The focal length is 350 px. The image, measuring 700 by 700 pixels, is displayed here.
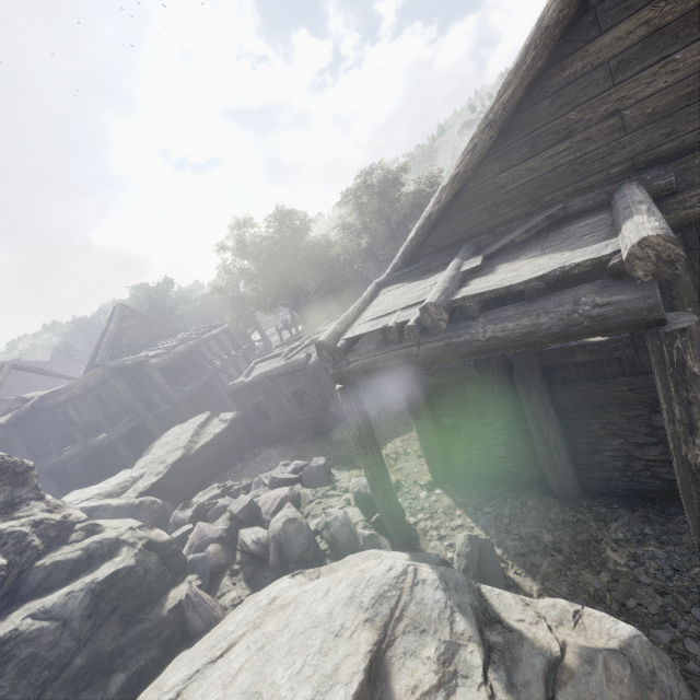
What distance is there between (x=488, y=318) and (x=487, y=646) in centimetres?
357

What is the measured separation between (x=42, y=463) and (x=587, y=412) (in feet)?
74.6

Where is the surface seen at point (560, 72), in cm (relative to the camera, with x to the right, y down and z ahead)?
(277, -365, 461)

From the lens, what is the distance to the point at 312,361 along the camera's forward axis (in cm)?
1330

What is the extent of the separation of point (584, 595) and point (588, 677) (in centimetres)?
208

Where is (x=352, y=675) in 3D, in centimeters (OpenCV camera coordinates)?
(3, 327, 352)

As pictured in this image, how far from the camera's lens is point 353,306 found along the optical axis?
6.97 meters

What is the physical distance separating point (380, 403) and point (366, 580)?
391 inches

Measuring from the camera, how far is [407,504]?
8.02m

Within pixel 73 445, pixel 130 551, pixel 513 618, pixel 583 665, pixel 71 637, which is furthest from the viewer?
pixel 73 445

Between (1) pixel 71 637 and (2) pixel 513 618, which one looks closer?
(2) pixel 513 618

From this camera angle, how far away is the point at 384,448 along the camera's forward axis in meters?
10.9

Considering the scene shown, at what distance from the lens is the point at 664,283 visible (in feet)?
15.3

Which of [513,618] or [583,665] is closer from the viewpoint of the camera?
[583,665]

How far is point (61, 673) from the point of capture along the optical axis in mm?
4945

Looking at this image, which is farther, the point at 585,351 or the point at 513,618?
the point at 585,351

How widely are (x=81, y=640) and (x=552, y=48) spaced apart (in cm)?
1049

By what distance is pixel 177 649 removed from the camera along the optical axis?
607 cm

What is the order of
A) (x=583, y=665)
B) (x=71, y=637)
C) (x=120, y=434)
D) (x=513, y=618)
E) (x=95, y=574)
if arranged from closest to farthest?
(x=583, y=665) → (x=513, y=618) → (x=71, y=637) → (x=95, y=574) → (x=120, y=434)

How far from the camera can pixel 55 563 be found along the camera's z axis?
18.6ft

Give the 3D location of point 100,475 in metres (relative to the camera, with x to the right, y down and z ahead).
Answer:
(-13.99, 7.01, 19.59)

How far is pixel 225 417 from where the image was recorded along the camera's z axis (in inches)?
585

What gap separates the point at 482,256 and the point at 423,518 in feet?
18.0
